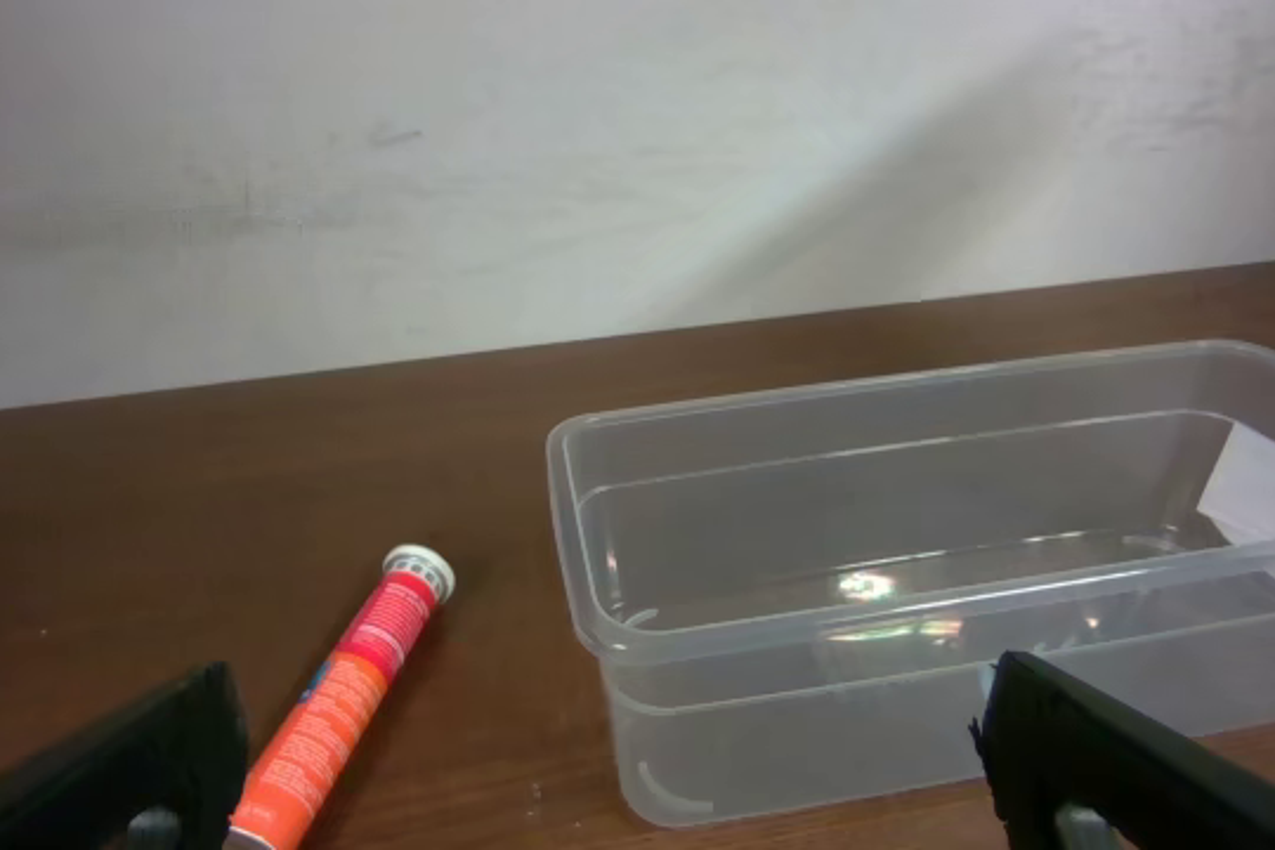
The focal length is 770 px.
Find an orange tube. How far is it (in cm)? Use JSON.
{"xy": [301, 763], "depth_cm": 26.4}
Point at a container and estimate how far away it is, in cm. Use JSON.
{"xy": [832, 539], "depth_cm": 36.1}
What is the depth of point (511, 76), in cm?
54.3
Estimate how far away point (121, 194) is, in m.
0.536
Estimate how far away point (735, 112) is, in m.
0.579
